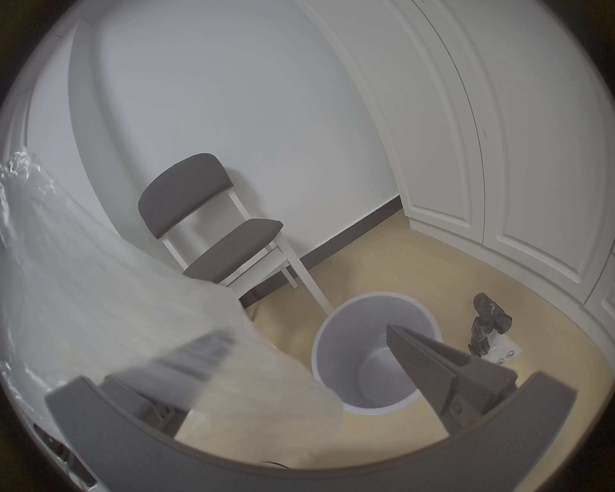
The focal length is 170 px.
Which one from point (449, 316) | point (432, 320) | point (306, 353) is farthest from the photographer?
point (306, 353)

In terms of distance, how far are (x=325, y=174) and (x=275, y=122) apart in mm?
349

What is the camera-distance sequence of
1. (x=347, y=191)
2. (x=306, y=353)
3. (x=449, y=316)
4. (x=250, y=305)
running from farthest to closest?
(x=250, y=305)
(x=347, y=191)
(x=306, y=353)
(x=449, y=316)

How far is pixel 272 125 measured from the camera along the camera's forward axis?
644mm

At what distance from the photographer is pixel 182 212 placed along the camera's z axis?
1.755ft

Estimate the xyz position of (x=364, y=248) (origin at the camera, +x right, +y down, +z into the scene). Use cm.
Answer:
(30.9, 0.9, 86.7)

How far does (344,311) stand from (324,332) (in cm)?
6.4

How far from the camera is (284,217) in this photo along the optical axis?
830 millimetres

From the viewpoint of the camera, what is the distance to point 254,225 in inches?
19.40

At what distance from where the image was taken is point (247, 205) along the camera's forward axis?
0.760 m

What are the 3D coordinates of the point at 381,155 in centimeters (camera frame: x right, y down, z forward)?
(42.6, -51.6, 81.8)

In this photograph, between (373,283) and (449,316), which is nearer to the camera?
(449,316)

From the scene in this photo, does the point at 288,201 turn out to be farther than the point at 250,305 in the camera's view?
No

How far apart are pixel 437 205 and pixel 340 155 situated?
1.690 ft

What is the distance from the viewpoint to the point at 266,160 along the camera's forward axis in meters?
0.702

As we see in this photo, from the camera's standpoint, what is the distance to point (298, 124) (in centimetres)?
66.8

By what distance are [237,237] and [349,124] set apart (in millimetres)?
772

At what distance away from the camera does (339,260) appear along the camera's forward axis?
895 mm

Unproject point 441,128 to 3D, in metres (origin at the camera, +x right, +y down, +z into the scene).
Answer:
(0.374, -0.328, 0.316)

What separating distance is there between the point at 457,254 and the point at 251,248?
73.2 centimetres

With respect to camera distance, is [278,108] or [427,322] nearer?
[427,322]

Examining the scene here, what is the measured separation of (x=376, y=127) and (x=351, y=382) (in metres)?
0.861

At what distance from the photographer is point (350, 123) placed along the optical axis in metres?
0.714
